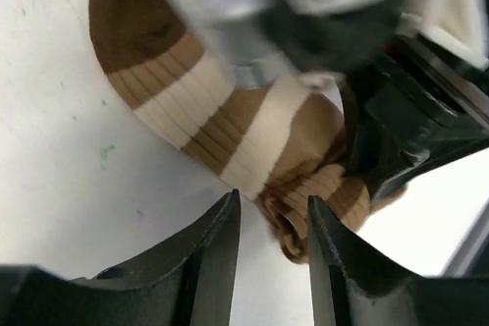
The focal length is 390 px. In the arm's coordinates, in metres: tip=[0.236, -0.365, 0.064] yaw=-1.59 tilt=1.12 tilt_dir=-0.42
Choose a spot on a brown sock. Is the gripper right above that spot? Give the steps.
Brown sock: pixel (273, 139)
Spot straight below the gripper: (212, 200)
Error right in the image ≈ 0.029 m
Error up in the image ≈ 0.032 m
Image right, in the arm's axes = (cos(yaw), sin(yaw)) = (cos(-1.59), sin(-1.59)) = (-0.019, -1.000)
Image up, in the arm's axes = (-sin(yaw), cos(yaw)) = (1.000, -0.019)
Move = error right * image right + error up * image up = 0.029 * (-0.019, -1.000) + 0.032 * (1.000, -0.019) = (0.031, -0.030) m
New position = tip + move = (0.236, -0.365) + (0.031, -0.030) = (0.267, -0.395) m
Length of the move = sqrt(0.031^2 + (-0.030)^2) = 0.043 m
Lined up (within 0.02 m)? 0.043 >= 0.02, so no
